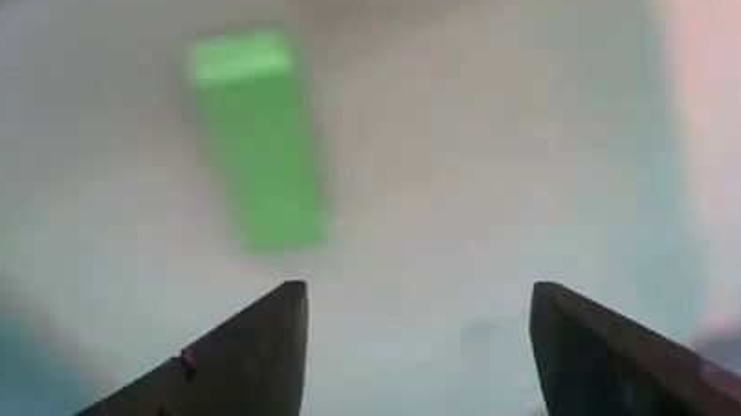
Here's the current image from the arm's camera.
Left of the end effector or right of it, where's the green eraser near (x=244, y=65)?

left

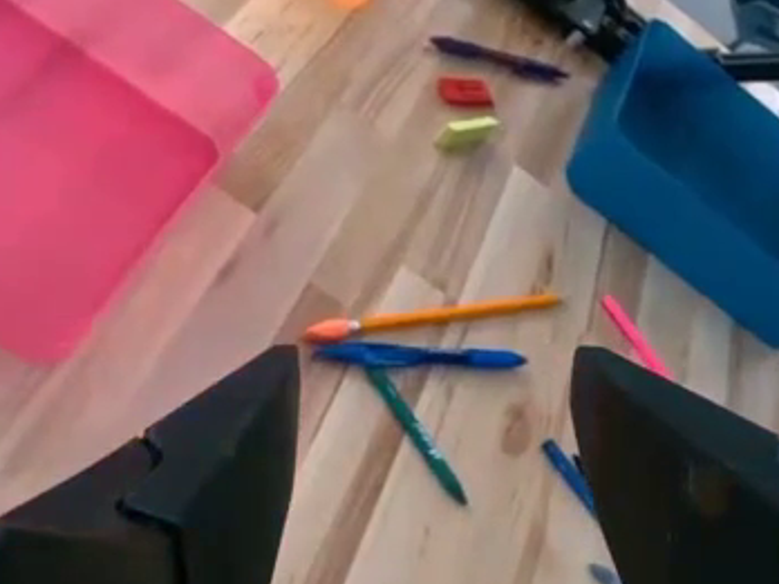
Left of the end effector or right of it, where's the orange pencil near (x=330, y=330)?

left

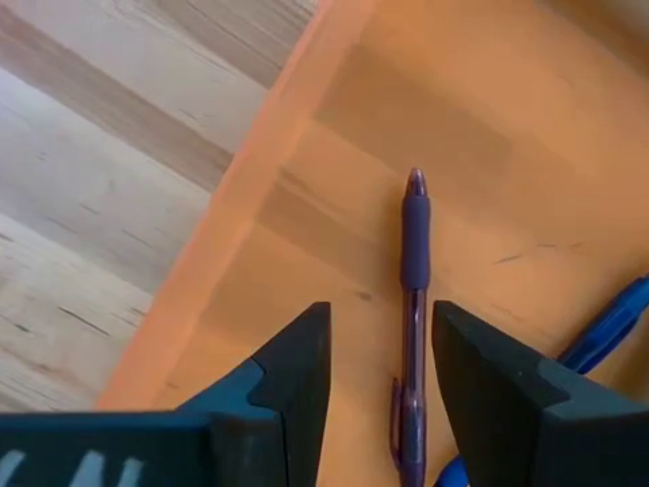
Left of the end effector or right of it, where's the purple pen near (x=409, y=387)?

right

